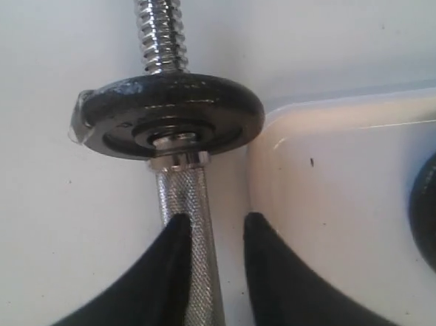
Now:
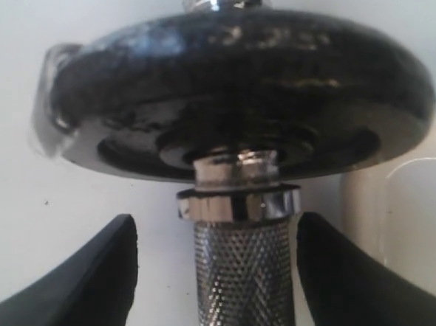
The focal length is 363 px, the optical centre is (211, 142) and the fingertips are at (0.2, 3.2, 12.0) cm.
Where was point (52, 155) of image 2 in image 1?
[81, 141]
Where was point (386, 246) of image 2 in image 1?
[278, 188]
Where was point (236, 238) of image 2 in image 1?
[175, 176]
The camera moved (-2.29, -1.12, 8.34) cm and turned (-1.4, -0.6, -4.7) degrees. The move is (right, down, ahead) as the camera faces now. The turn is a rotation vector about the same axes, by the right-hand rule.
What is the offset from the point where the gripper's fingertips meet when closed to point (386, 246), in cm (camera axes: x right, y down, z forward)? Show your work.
In image 1: (278, 188)
Lens distortion: small
Without the rotation = (278, 188) rotated by (1.4, 0.6, 4.7) degrees = (278, 185)
Disparity in x = 278 − 386 = -108 px
Pixels from centre = 278 − 211 = 67 px
Depth = (focal length × move right − pixels from centre × move ahead) / disparity = (363 × (-2.29) − 67 × 8.34) / (-108) = (-831.27 − 558.78) / (-108) = -1390.05 / (-108) = 12.9 cm
Right of the camera = (x − centre x) × depth / focal length = (386 − 211) × 12.9 / 363 = 6.2 cm
Down from the camera = (y − centre y) × depth / focal length = (246 − 142) × 12.9 / 363 = 3.7 cm
From the fingertips = (right, down, depth) − fingertips = (6.2, 3.7, 12.9) − (0.2, 3.2, 12.0) = (6.0, 0.5, 0.9) cm
Between the fingers? no
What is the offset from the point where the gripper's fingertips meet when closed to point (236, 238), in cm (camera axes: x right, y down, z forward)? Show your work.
In image 1: (175, 176)
Lens distortion: small
Without the rotation = (175, 176) rotated by (1.4, 0.6, 4.7) degrees = (177, 164)
Disparity in y = 164 − 238 = -74 px
Pixels from centre = 164 − 142 = 22 px
Depth = (focal length × move down − pixels from centre × move ahead) / disparity = (363 × (-1.12) − 22 × 8.34) / (-74) = (-406.56 − 183.48) / (-74) = -590.04 / (-74) = 8.0 cm
Right of the camera = (x − centre x) × depth / focal length = (236 − 211) × 8.0 / 363 = 0.6 cm
Down from the camera = (y − centre y) × depth / focal length = (238 − 142) × 8.0 / 363 = 2.1 cm
From the fingertips = (right, down, depth) − fingertips = (0.6, 2.1, 8.0) − (0.2, 3.2, 12.0) = (0.4, -1.1, -4.0) cm
Between the fingers? no
